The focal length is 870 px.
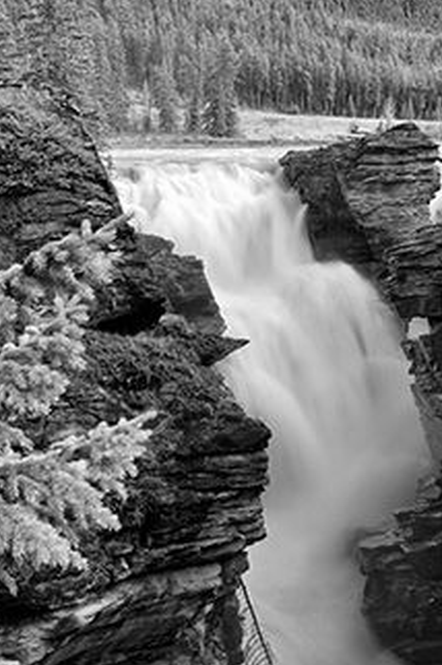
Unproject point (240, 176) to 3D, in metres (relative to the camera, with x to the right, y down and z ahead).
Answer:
(1.04, -7.60, 42.73)

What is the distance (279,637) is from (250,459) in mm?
13642

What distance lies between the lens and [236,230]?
128 feet

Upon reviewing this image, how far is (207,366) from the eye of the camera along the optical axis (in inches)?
545

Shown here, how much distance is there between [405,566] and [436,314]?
7.36 m

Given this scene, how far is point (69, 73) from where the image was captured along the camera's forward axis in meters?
49.5

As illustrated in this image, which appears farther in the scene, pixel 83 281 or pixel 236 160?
pixel 236 160

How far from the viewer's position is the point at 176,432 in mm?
12021

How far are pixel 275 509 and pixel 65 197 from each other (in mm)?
18518

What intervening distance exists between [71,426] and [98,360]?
1.07 m

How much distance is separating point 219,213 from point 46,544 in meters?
35.5

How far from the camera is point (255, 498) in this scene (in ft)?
41.2

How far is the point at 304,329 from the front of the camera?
33533 mm

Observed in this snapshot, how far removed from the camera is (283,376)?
103 feet

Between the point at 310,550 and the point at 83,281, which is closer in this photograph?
the point at 83,281

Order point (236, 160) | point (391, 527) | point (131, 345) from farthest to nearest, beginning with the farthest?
point (236, 160)
point (391, 527)
point (131, 345)

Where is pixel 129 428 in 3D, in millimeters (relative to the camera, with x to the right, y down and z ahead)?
(-571, 614, 5666)

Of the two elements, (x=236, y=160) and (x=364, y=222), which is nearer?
(x=364, y=222)

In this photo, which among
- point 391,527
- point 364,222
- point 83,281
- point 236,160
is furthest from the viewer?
point 236,160

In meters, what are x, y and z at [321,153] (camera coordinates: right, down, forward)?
(4.65, -8.19, 39.73)

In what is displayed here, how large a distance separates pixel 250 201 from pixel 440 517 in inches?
792

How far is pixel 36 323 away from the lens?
538 cm

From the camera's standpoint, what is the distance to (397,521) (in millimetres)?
25775
